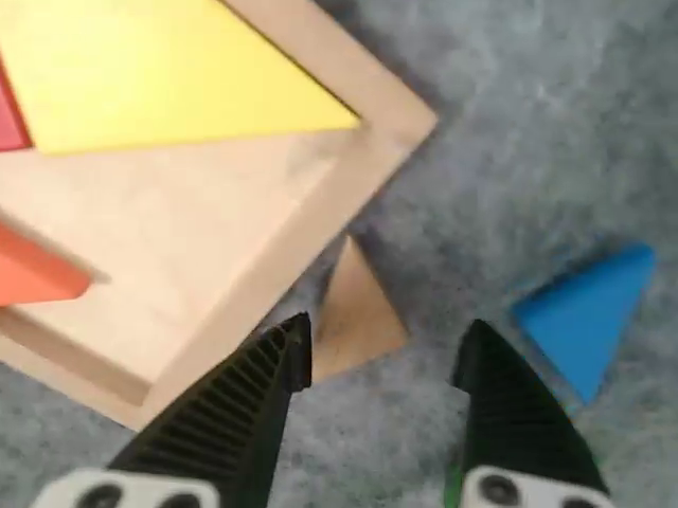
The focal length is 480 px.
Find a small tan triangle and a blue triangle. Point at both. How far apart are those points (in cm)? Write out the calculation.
Small tan triangle: at (355, 311), depth ≈ 12.0 cm
Blue triangle: at (588, 311), depth ≈ 11.8 cm
Difference across the image ≈ 5.7 cm
Depth difference = 12.0 - 11.8 = 0.2 cm
Straight-line distance = √(difference across the image² + depth difference²) = √(5.7² + 0.2²) = 5.7 cm
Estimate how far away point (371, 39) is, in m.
0.099
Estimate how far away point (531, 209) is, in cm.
11.5
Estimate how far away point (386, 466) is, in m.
0.157
